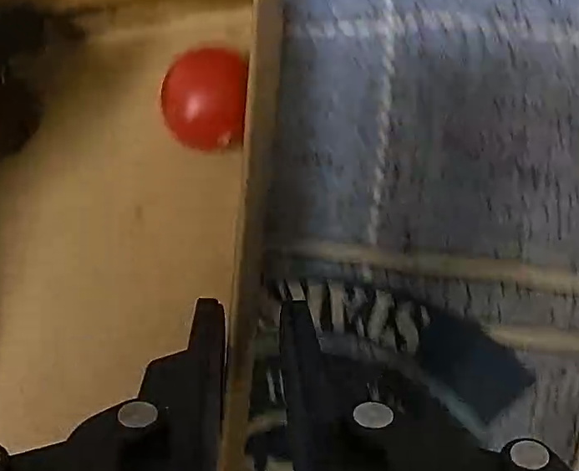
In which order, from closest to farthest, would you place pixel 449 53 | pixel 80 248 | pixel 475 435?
pixel 475 435 < pixel 449 53 < pixel 80 248

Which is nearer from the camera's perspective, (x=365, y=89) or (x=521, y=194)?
(x=521, y=194)

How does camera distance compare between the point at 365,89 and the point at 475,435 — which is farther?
the point at 365,89

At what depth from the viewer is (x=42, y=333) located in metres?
0.157

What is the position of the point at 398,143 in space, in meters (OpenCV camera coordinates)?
(0.030, -0.025, 0.138)

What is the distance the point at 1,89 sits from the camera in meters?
0.166

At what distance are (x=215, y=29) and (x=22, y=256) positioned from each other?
106 mm

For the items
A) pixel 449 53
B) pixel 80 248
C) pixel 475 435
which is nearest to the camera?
pixel 475 435

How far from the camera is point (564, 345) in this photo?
113 mm

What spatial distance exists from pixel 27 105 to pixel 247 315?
0.405 ft

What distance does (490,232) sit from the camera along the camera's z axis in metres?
0.125

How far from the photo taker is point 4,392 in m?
0.156

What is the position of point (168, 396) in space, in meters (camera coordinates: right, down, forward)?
(-0.021, 0.030, 0.089)

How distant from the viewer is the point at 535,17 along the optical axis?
130 mm

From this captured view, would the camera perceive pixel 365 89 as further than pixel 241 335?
Yes

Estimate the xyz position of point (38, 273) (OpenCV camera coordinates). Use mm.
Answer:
(-86, 15, 162)

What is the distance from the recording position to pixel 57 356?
0.153m

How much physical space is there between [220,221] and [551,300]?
94 millimetres

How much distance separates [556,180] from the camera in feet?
0.398

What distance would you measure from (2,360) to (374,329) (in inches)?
5.02

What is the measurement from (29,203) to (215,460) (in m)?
0.132

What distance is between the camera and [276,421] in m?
0.133

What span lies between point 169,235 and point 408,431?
0.098m
